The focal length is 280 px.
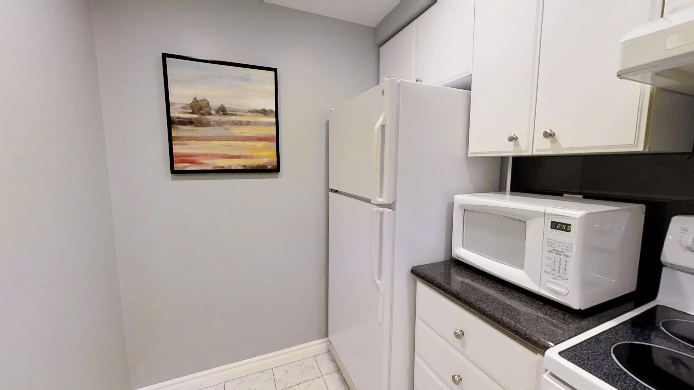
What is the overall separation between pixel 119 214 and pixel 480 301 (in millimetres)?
1888

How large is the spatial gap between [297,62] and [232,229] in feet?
3.95

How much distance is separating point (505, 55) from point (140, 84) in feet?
6.10

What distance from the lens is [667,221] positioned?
1.00 metres

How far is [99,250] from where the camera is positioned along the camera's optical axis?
140 cm

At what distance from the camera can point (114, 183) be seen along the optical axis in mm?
1550

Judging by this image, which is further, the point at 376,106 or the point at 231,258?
the point at 231,258

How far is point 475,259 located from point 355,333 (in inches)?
32.7

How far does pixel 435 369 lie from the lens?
117 centimetres

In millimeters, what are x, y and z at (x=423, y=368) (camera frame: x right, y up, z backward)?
(345, -785, -1248)

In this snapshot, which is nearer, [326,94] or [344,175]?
[344,175]

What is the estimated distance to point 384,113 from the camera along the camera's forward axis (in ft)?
3.95

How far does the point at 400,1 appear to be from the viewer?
1.71 meters

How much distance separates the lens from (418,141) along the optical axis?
1.25m

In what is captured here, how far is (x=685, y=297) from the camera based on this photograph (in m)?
0.93

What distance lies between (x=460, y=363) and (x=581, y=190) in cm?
92

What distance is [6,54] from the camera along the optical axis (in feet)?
2.84

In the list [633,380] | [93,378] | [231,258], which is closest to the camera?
[633,380]

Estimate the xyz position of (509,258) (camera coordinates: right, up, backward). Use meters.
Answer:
(0.65, -0.25, -1.10)

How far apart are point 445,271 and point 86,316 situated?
164cm

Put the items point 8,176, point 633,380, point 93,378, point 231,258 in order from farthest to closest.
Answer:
1. point 231,258
2. point 93,378
3. point 8,176
4. point 633,380

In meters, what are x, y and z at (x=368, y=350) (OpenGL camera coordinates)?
(0.11, -0.83, -1.47)

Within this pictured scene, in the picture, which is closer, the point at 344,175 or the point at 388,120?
the point at 388,120
